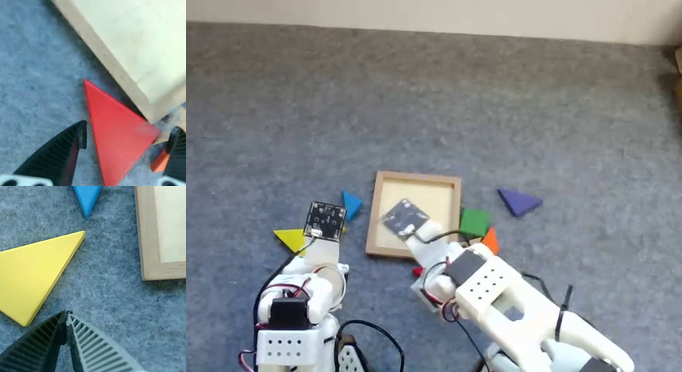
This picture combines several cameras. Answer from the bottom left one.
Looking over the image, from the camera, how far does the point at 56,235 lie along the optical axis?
0.132m

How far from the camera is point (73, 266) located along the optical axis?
13.0cm

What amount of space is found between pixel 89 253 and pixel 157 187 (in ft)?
0.173

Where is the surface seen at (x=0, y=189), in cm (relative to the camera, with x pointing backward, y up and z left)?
(-13.5, 5.8, 6.0)

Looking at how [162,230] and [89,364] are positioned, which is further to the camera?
[162,230]

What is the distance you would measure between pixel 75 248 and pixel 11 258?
0.125ft

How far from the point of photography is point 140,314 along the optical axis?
0.127 metres

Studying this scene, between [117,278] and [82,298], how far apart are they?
2.5 centimetres

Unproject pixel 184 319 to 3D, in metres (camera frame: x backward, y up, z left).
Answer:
(-0.126, -0.024, -0.052)

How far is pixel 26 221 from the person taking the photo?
133mm

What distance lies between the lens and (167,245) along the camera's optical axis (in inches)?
4.81

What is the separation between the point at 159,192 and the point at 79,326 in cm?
8.7

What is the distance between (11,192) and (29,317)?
8.1 centimetres

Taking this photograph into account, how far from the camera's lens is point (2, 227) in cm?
13.3

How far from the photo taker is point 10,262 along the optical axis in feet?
0.401

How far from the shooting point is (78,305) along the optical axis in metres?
0.128

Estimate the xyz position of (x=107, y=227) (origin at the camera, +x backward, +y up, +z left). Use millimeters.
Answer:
(-132, 31, -9)

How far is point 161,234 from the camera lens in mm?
123

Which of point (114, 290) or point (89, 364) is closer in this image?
point (89, 364)

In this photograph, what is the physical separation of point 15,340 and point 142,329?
77 mm
